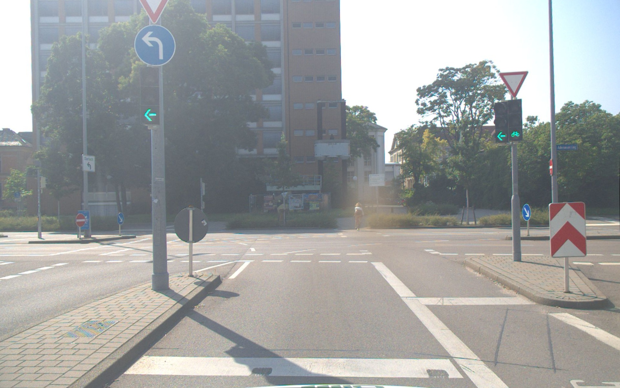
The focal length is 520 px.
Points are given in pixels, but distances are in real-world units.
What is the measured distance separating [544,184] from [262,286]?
4528 cm

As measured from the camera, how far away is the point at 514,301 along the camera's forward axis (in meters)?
7.57

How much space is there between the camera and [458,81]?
203ft

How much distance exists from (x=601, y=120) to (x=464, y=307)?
34.2m

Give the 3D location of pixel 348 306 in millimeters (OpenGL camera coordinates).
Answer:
(480, -1565, -7438)

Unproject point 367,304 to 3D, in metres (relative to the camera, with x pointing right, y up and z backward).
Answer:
(0.75, -1.55, -7.45)

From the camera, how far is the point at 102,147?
42.5 m

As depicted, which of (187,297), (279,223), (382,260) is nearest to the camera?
(187,297)

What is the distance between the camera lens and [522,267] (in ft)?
32.3

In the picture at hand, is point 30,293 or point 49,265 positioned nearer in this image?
point 30,293

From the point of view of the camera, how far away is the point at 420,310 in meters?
7.15

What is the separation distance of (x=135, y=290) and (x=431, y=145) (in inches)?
2628

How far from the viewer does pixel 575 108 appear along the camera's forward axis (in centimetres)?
3869

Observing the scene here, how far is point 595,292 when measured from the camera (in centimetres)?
758

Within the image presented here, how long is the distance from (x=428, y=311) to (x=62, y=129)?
44.4 metres

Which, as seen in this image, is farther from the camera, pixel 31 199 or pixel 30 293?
pixel 31 199

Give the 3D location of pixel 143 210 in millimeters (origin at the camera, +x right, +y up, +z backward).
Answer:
(-19840, -2113, -60258)

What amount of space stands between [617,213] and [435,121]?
3030 cm

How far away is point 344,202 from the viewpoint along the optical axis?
52235 millimetres

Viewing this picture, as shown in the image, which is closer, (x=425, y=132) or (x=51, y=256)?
(x=51, y=256)

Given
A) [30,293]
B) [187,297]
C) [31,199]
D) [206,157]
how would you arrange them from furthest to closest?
[31,199] > [206,157] > [30,293] > [187,297]

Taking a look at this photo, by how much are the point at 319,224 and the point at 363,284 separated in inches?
1007

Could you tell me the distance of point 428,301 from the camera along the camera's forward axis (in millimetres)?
7573
